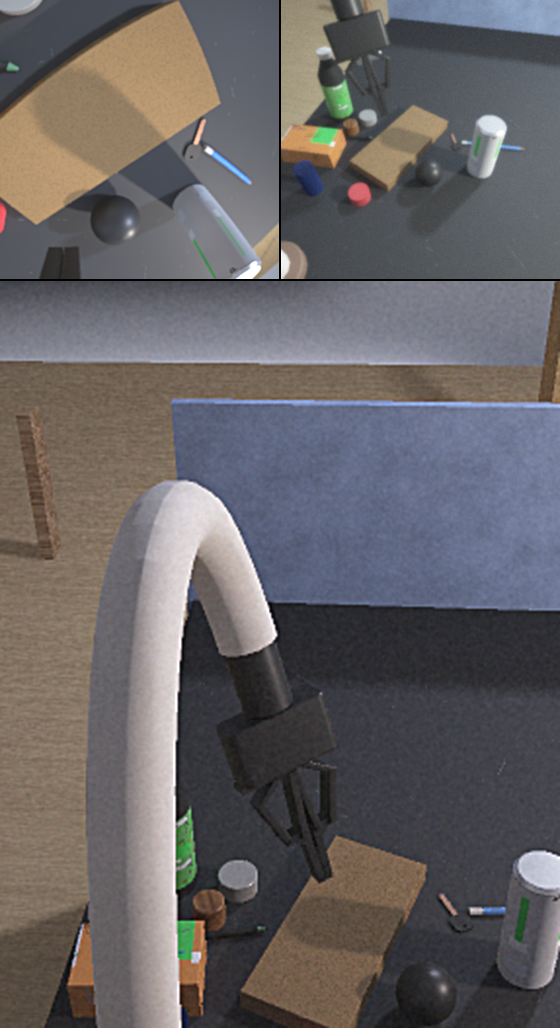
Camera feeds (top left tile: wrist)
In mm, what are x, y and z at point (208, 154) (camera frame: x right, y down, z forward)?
(86, 16, 270)

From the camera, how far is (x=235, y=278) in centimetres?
17.1

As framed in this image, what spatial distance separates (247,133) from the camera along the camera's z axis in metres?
0.28

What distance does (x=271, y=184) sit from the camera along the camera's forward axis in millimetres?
368

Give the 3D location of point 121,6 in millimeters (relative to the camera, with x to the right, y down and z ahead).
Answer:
(-9, -112, 164)

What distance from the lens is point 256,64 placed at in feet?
0.78

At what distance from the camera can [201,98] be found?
201 mm

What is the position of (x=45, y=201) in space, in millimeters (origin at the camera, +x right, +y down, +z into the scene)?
(-88, 57, 188)

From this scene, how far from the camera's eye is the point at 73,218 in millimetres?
241

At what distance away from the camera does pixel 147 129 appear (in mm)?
195

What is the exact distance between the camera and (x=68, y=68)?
149mm

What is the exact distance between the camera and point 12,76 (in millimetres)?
155
